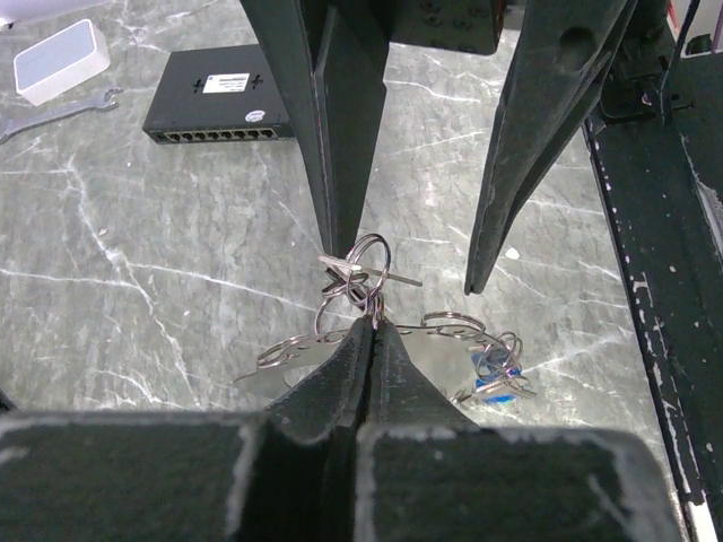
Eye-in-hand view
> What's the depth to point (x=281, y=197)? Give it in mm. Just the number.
445
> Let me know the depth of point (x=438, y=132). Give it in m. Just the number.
0.424
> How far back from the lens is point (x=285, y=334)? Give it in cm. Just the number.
39.2
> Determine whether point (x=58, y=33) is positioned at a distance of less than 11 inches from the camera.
Nope
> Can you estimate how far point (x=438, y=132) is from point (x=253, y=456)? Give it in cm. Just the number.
41.9
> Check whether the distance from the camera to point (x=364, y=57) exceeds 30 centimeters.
Nope
